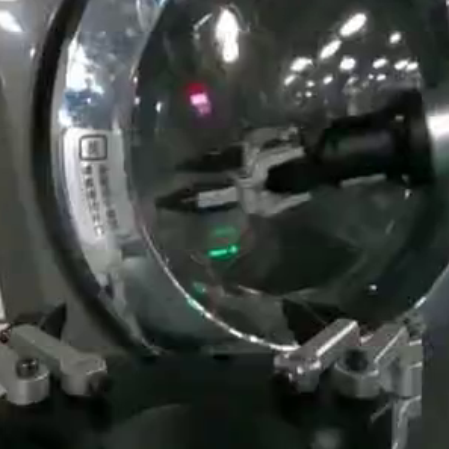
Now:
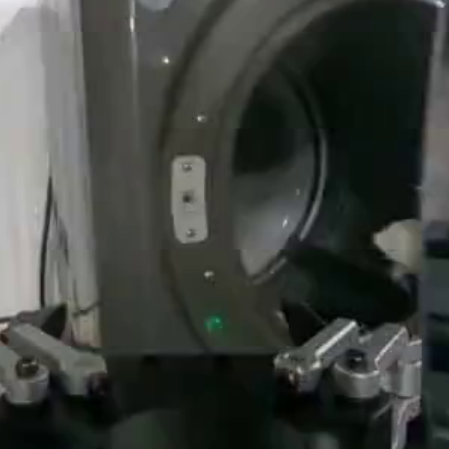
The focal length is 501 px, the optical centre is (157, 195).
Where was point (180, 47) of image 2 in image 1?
[44, 35]
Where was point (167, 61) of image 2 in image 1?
[32, 53]
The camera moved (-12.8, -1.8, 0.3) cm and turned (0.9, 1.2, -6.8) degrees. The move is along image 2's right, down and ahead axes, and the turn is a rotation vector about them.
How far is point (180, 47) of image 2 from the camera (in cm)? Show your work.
In image 1: (44, 35)
Lens distortion: small
With the camera's turn undone = (44, 35) rotated by (-0.9, -1.2, 6.8) degrees = (53, 30)
Shift in x = 53 - 180 = -127 px
Pixels from centre = 53 - 157 = -104 px
Depth = (focal length · move right - pixels from centre · move ahead) / shift = (501 · (-12.8) - (-104) · 0.3) / (-127) = (-6412.8 - (-31.2)) / (-127) = -6381.6 / (-127) = 50.2 cm
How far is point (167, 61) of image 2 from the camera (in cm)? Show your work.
In image 1: (32, 53)
Lens distortion: small
With the camera's turn undone = (32, 53) rotated by (-0.9, -1.2, 6.8) degrees = (39, 46)
Shift in x = 39 - 167 = -128 px
Pixels from centre = 39 - 157 = -118 px
Depth = (focal length · move right - pixels from centre · move ahead) / shift = (501 · (-12.8) - (-118) · 0.3) / (-128) = (-6412.8 - (-35.4)) / (-128) = -6377.4 / (-128) = 49.8 cm
